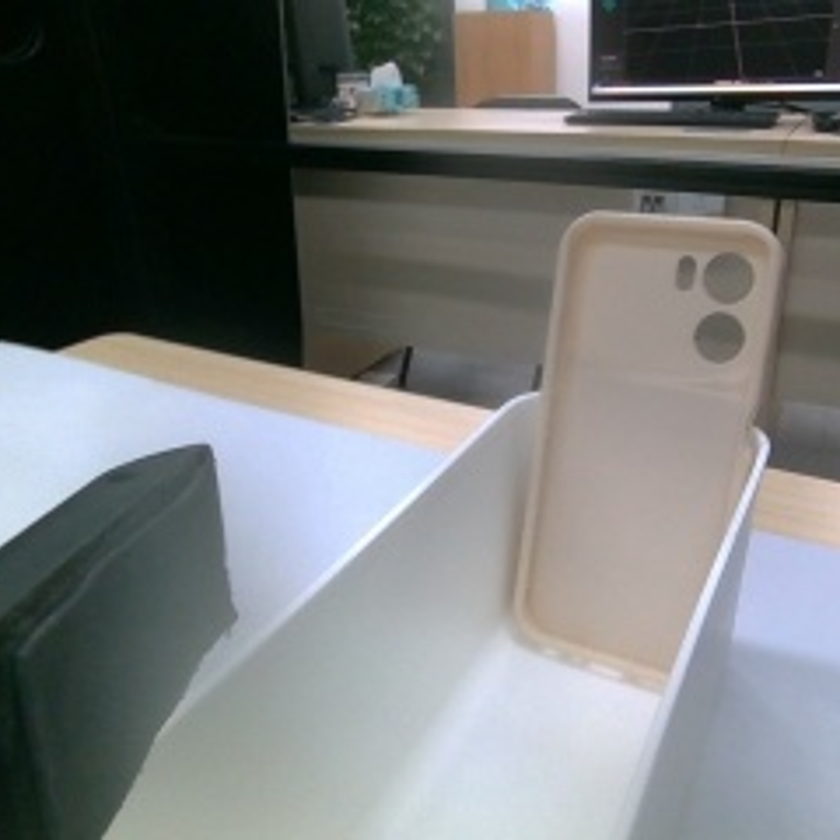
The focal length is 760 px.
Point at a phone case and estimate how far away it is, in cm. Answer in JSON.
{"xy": [656, 383], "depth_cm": 28.0}
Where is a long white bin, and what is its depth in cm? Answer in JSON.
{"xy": [393, 726], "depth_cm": 24.0}
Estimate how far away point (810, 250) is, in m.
1.358
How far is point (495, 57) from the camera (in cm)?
449.4
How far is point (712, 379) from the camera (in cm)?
27.1
